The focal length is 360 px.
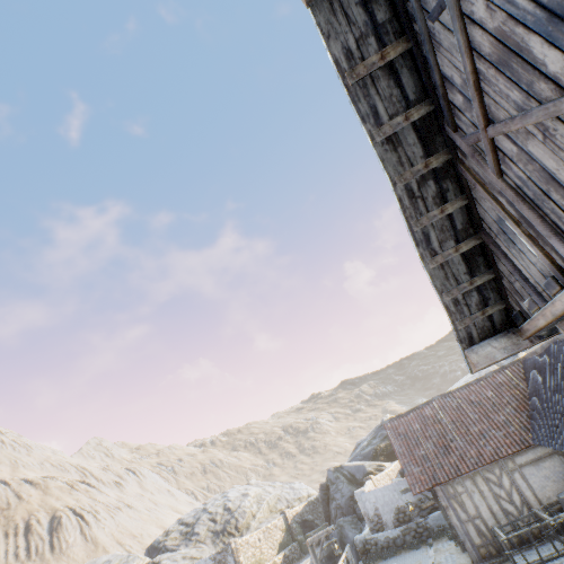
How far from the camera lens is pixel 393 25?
295cm

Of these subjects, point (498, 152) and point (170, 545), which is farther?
point (170, 545)

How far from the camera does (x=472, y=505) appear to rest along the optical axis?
51.3 feet

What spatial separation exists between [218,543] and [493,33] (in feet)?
132

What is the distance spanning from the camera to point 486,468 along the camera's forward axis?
15834 millimetres

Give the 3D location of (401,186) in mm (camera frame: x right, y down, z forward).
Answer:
(1158, -946, 3532)

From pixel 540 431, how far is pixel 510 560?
4781 mm

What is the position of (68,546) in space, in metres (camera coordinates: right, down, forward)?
(-29.55, 36.23, 50.55)

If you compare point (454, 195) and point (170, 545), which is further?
point (170, 545)

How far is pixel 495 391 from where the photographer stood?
18363 mm

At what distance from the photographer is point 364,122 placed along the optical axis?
3252 millimetres

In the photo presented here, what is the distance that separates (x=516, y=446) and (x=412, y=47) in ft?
58.0

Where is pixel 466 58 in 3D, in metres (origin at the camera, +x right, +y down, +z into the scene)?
(1.27, -1.55, 2.46)

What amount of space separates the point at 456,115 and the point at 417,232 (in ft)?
3.76

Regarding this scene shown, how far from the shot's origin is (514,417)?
55.1 feet

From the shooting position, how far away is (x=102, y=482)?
80.5 metres

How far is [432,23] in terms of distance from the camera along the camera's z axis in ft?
8.71

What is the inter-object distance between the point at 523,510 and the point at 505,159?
17.7 m

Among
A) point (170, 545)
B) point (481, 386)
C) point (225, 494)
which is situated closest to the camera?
point (481, 386)

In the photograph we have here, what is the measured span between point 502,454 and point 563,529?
2806 millimetres

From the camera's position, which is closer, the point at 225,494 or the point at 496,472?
the point at 496,472

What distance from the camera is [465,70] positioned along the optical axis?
254 centimetres

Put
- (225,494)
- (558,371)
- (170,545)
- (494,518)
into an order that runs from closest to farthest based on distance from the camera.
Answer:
(558,371)
(494,518)
(170,545)
(225,494)
